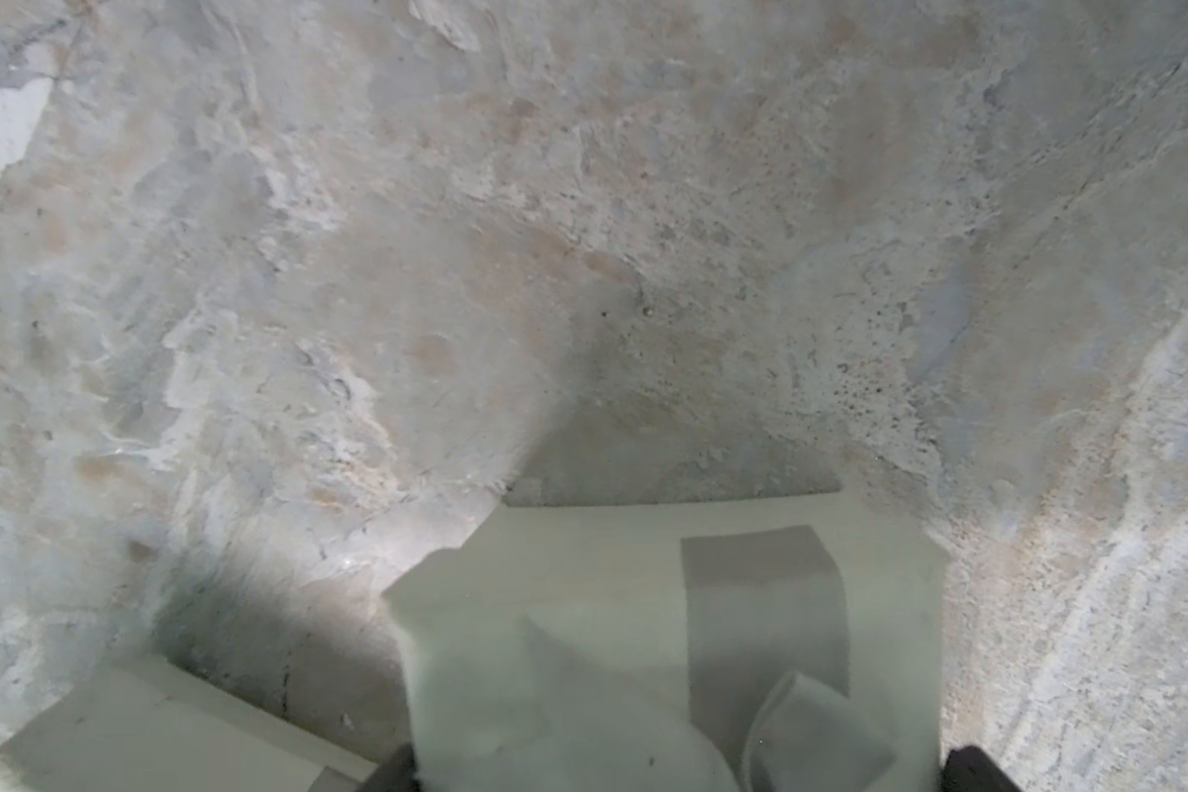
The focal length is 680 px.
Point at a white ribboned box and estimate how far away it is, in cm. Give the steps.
Location: (609, 638)
Edge pixels: (419, 759), (940, 751)
Apparent span = √((940 − 419)² + (759 − 751)²) = 521 px
Real span ≈ 6.6 cm
Depth = focal length × real span ÷ apparent span = 680 × 6.6 ÷ 521 = 8.6 cm
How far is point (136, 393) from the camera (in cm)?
13.4
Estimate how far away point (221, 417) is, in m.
0.135
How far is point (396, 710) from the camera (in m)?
0.143
